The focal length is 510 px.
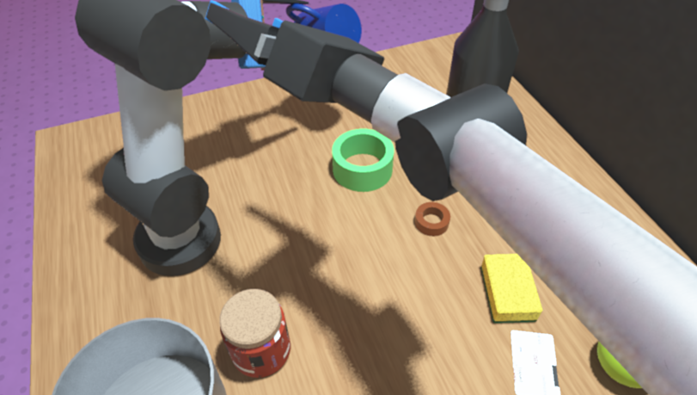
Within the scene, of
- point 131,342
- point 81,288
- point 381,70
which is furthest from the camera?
point 81,288

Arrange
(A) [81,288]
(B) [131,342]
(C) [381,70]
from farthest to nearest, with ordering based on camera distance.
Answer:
(A) [81,288]
(B) [131,342]
(C) [381,70]

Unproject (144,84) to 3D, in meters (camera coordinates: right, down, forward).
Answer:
(-0.224, -0.124, 0.570)

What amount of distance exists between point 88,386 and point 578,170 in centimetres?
79.4

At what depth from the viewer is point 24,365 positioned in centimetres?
138.3

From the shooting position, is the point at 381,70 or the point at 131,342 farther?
the point at 131,342

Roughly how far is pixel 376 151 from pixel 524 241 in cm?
61.1

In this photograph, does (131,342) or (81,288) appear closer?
(131,342)

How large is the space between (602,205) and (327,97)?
10.18 inches

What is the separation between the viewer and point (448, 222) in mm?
783

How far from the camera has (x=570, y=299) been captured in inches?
10.18

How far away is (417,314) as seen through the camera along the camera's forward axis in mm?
704

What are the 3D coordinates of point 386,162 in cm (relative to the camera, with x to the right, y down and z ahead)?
(6.1, -5.7, 82.8)

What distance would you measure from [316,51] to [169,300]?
463mm

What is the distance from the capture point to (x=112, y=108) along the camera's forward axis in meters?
2.08

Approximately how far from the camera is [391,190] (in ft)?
2.80

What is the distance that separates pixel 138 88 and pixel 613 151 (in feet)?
2.41

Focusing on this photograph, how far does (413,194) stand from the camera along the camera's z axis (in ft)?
2.77

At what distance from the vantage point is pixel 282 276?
2.451ft

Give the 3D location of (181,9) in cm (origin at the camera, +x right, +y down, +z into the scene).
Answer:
(-17.1, -19.4, 53.2)

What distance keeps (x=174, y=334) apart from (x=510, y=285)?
43.9 centimetres

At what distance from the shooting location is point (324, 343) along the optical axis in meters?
0.68
